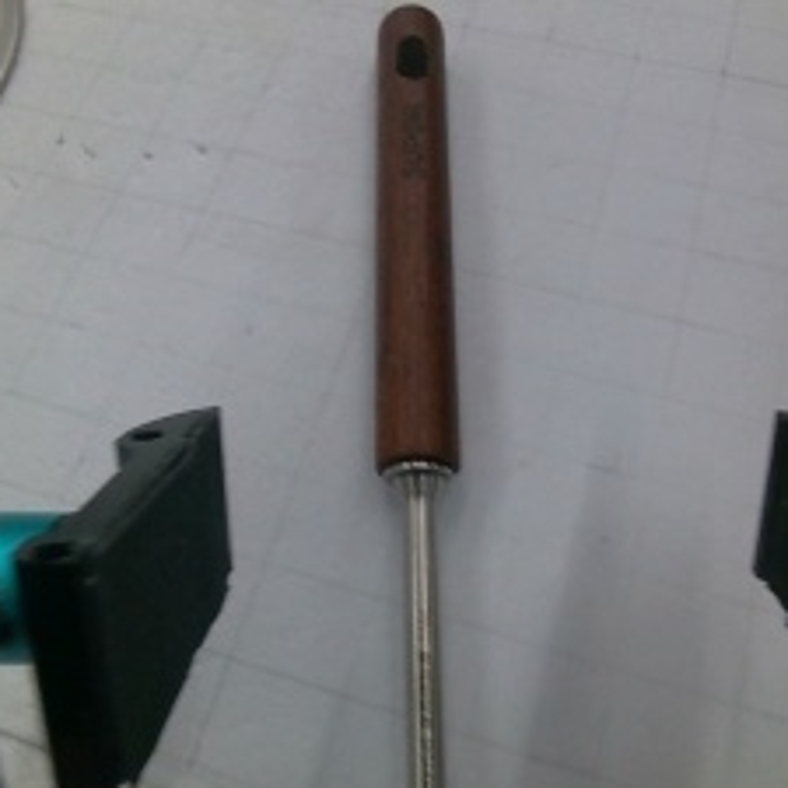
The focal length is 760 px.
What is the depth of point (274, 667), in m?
0.147
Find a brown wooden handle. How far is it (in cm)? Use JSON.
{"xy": [418, 436], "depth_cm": 14.9}
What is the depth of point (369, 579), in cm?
15.3
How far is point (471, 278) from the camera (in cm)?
18.1
